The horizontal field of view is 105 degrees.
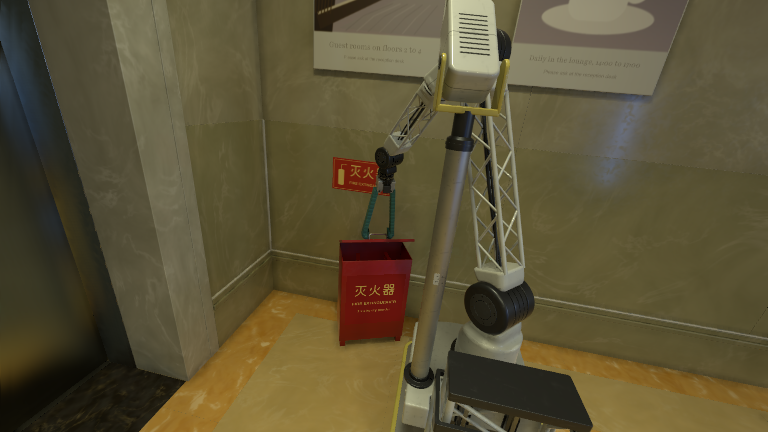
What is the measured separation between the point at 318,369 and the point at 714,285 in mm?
2003

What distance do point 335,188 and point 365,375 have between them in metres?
0.98

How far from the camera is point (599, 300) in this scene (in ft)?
5.27

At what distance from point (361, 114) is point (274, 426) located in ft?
4.71

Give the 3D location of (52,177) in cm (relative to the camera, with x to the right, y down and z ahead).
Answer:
(-119.4, -13.9, 106.7)

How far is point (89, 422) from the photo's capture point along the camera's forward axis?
1.15 m

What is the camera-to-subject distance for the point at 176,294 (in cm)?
119.6

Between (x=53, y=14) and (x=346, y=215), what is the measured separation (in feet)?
4.18

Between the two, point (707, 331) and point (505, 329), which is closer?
point (505, 329)

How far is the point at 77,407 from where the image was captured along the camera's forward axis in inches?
47.03

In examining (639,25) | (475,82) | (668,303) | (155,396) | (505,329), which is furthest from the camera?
(668,303)

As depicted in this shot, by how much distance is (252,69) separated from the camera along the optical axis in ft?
4.81

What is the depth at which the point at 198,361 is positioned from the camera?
1.38 metres

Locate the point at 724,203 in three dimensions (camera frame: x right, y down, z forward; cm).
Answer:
(153.9, -5.6, 133.8)

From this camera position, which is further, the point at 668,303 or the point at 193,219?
the point at 668,303

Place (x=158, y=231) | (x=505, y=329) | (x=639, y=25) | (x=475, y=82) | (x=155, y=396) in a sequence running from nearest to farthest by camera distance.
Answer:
(x=475, y=82), (x=505, y=329), (x=158, y=231), (x=639, y=25), (x=155, y=396)

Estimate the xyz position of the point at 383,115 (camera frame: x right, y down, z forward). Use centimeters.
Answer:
(-0.3, -50.4, 148.6)

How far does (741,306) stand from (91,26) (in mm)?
2871

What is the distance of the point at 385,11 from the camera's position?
4.308 ft

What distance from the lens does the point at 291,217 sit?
5.885 feet

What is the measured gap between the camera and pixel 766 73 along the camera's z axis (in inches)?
45.61

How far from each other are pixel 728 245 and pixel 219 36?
2.48 m

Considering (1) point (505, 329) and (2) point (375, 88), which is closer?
(1) point (505, 329)
